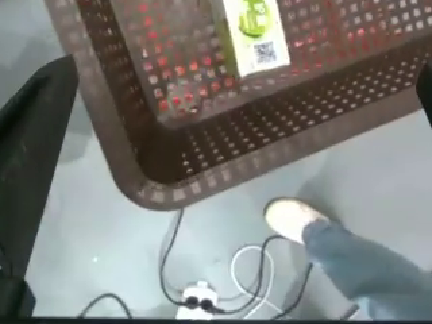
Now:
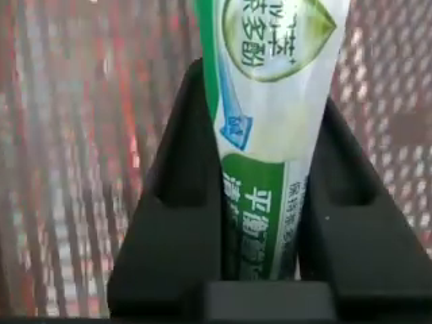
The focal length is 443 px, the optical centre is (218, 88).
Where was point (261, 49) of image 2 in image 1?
moved
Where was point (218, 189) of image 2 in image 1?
on the gripper
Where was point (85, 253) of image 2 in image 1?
[166, 14]
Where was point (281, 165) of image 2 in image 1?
moved
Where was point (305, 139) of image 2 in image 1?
out of view
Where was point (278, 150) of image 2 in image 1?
out of view
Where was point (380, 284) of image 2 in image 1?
on the gripper
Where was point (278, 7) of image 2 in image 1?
out of view
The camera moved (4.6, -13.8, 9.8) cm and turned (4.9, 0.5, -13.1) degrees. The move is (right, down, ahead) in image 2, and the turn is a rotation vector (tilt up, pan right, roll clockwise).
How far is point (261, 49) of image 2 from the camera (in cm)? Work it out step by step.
In image 1: it moved, so can't triangulate
Depth by eye ≈ 6.3 cm
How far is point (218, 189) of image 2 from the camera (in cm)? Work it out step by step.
In image 1: it moves with the camera, so can't triangulate
Depth by eye ≈ 8.2 cm
